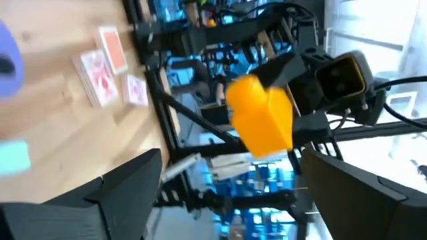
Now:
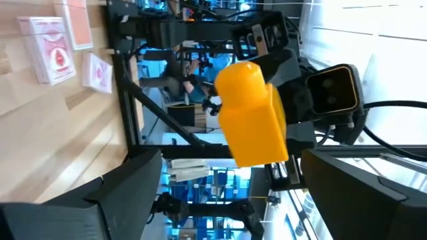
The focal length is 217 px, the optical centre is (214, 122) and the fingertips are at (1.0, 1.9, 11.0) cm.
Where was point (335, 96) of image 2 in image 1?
[343, 83]
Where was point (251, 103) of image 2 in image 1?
[253, 109]
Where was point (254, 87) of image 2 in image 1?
[255, 96]
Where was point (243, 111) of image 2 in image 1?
[249, 115]
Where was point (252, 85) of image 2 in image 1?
[253, 95]
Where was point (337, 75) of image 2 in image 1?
[343, 64]
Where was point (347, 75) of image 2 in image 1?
[352, 63]
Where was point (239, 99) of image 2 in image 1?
[244, 106]
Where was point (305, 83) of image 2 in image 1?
[314, 75]
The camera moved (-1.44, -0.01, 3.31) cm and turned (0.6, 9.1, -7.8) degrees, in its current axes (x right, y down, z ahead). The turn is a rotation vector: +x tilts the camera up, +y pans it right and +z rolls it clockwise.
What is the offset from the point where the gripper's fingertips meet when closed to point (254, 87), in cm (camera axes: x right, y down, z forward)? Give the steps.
In image 1: (255, 96)
Lens distortion: small
Without the rotation = (255, 96) rotated by (-0.6, -9.1, 7.8) degrees = (223, 102)
Shift in x = 223 - 254 = -31 px
Pixels from centre = 223 - 214 = 9 px
Depth = (focal length * move right - pixels from centre * move ahead) / shift = (217 * (-1.44) - 9 * 3.31) / (-31) = (-312.48 - 29.79) / (-31) = -342.27 / (-31) = 11.0 cm
Right of the camera = (x - centre x) * depth / focal length = (254 - 214) * 11.0 / 217 = 2.0 cm
Down from the camera = (y - centre y) * depth / focal length = (87 - 122) * 11.0 / 217 = -1.8 cm
From the fingertips = (right, down, depth) - fingertips = (2.0, -1.8, 11.0) - (1.0, 1.9, 11.0) = (1.0, -3.7, 0.0) cm
Between the fingers? no
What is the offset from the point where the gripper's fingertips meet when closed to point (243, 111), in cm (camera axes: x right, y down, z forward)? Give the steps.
In image 1: (249, 115)
Lens distortion: small
Without the rotation = (249, 115) rotated by (-0.6, -9.1, 7.8) degrees = (215, 120)
Shift in x = 215 - 243 = -28 px
Pixels from centre = 215 - 214 = 1 px
Depth = (focal length * move right - pixels from centre * move ahead) / shift = (217 * (-1.44) - 1 * 3.31) / (-28) = (-312.48 - 3.31) / (-28) = -315.79 / (-28) = 11.3 cm
Right of the camera = (x - centre x) * depth / focal length = (243 - 214) * 11.3 / 217 = 1.5 cm
Down from the camera = (y - centre y) * depth / focal length = (111 - 122) * 11.3 / 217 = -0.6 cm
From the fingertips = (right, down, depth) - fingertips = (1.5, -0.6, 11.3) - (1.0, 1.9, 11.0) = (0.5, -2.5, 0.3) cm
Between the fingers? no
